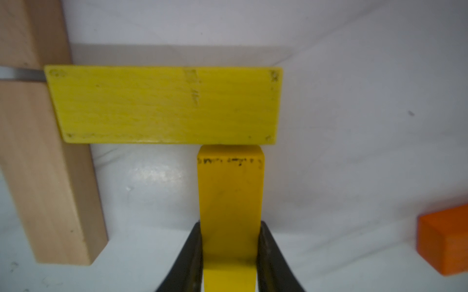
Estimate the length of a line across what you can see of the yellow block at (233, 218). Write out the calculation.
Real size ≈ 2.8 cm
Opposite edges: (200, 218), (260, 218)
Size in pixels = 260 − 200 = 60 px
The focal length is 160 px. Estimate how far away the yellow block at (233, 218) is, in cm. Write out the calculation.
Depth = focal length × real size / size in pixels = 160 × 2.8 / 60 = 7.5 cm
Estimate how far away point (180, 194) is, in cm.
9.2
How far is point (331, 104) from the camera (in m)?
0.077
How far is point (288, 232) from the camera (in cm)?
10.0
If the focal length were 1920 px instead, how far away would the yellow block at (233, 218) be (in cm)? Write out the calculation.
Depth = focal length × real size / size in pixels = 1920 × 2.8 / 60 = 89.6 cm
